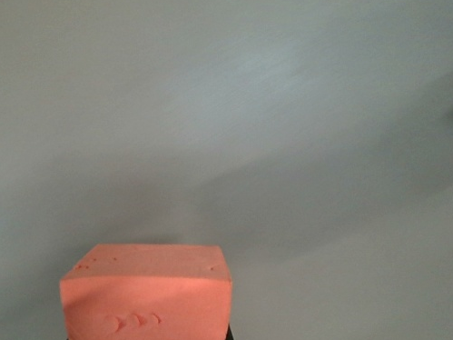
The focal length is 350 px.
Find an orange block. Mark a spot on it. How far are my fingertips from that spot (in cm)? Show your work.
Where the fingertips would meet: at (152, 335), depth ≈ 16.4 cm
Orange block: at (146, 306), depth ≈ 11.9 cm
Ahead = object depth − fingertip depth = 11.9 − 16.4 = -4.5 cm
Right of the fingertips ≈ 0.1 cm
Down from the fingertips ≈ -2.6 cm
Straight-line distance = √(ahead² + right² + down²) = √((-4.5)² + 0.1² + (-2.6)²) = 5.2 cm
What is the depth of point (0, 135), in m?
0.247
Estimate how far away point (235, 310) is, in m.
0.275
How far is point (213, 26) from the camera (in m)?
0.238
